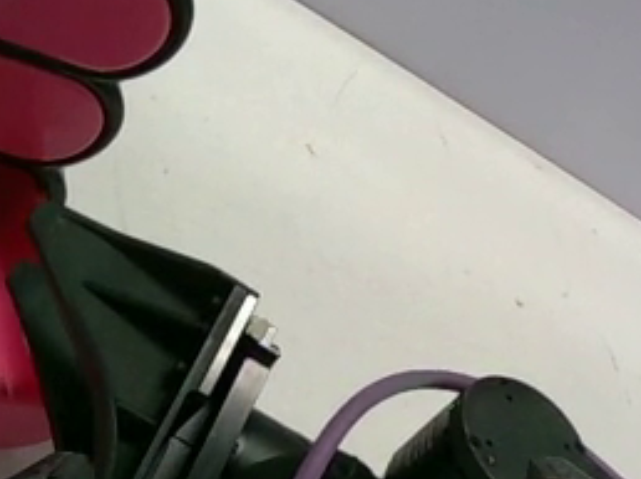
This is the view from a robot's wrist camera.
Tell me the distance from the viewpoint to pixel <80, 137>. Tell me briefly.
16.9 in or so.
Find the distance between pixel <440, 145> and pixel <428, 88>. Tell me briefly.
They're about 2.8 in apart.
Along the viewing direction, how far away is pixel <120, 217>? Tell me briefly.
Estimated at 21.7 in.
Checking: how far is pixel <50, 217> from my camera right now? Tell me briefly.
13.9 in, roughly.
i need the depth for pixel <587, 6>
Tell me briefly.
Around 32.4 in.
From this vantage point, how far off is pixel <428, 88>? Tell me briefly.
It's 34.3 in away.
What's the distance from my viewpoint to pixel <537, 23>? Tell me briefly.
Depth: 32.8 in.
Could you estimate how far pixel <440, 145> is from the camera? Tell me briefly.
It's 32.5 in away.
